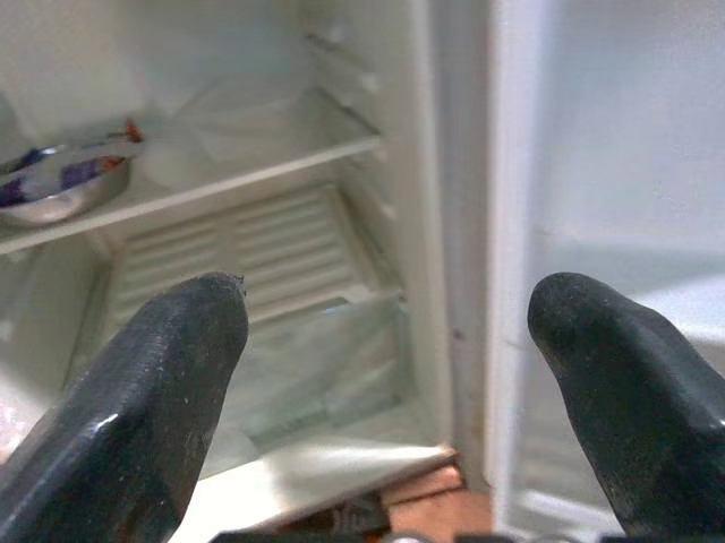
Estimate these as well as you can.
Identify whichever of pixel <424, 398> and pixel <443, 333> lies farther from the camera.
pixel <424, 398>
Estimate the distance that separates the ribbed white tray located at <250, 242> and pixel <263, 235>. Roughly is fine.
2 cm
Range to the ribbed white tray located at <250, 242>? Roughly is fine.
59 cm
What's the camera's distance to pixel <653, 466>? Roughly is fine.
7 cm
Work out how far pixel <441, 360> is from the camera's viewpoint. Roughly is fine.
48 cm
Which sits in front relative to the camera, pixel <128, 173> or pixel <417, 62>?
pixel <417, 62>
From the camera, how far is pixel <263, 235>? Roughly is fine.
59 cm
